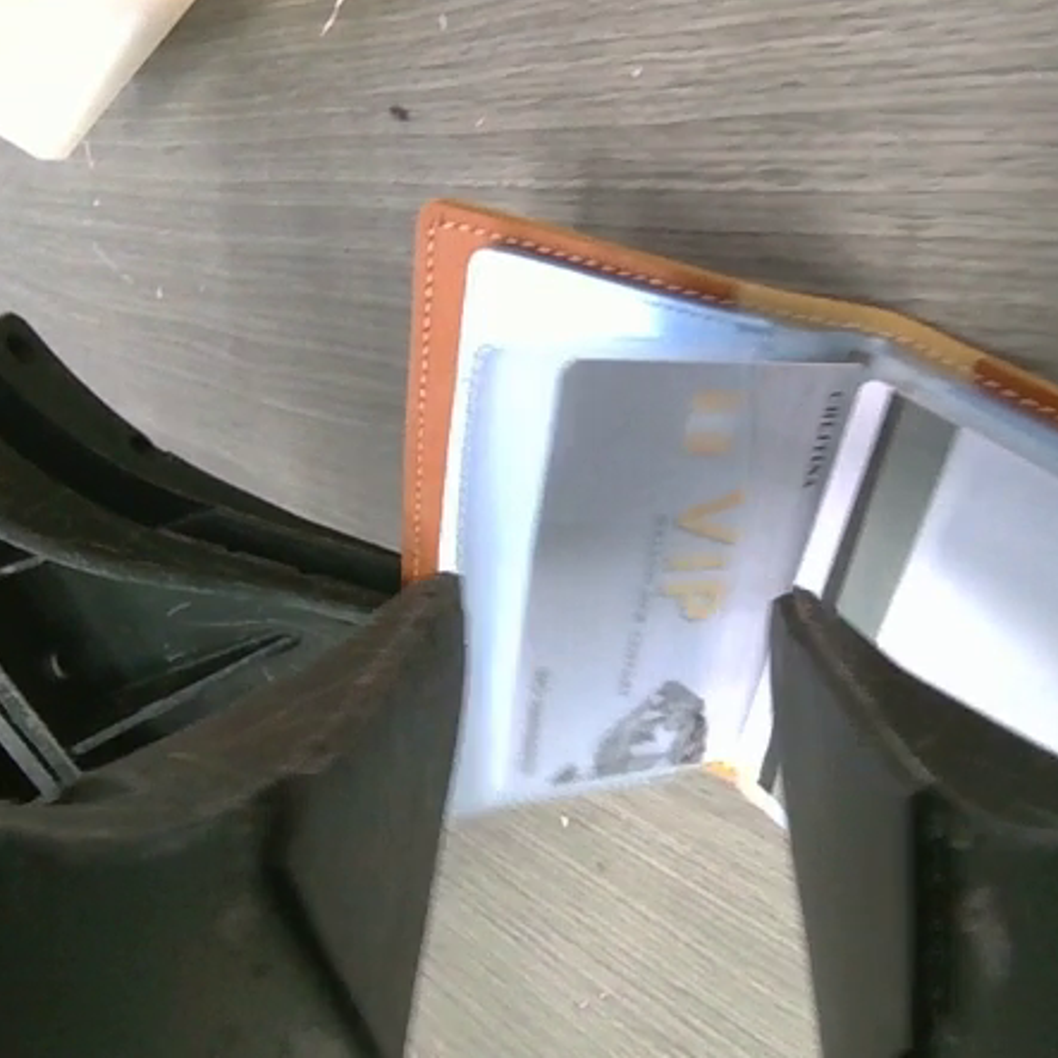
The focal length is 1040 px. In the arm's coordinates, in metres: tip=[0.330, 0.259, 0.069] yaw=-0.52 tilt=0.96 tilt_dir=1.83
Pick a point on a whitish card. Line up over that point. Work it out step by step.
Whitish card: at (646, 512)
Going straight down, the gripper lands at: (712, 570)
Gap right in the image ≈ -0.005 m
Gap up in the image ≈ 0.010 m
Image right, in the arm's axes = (cos(yaw), sin(yaw)) = (cos(-0.52), sin(-0.52)) = (0.868, -0.497)
Image up, in the arm's axes = (-sin(yaw), cos(yaw)) = (0.497, 0.868)
Move = gap right × image right + gap up × image up = -0.005 × (0.868, -0.497) + 0.010 × (0.497, 0.868) = (0.001, 0.011) m
Target = tip + move = (0.330, 0.259) + (0.001, 0.011) = (0.331, 0.270) m
Length of the move = √(0.001² + 0.011²) = 0.011 m
Lined up to begin with (within 0.02 m)? 0.011 < 0.02, so yes
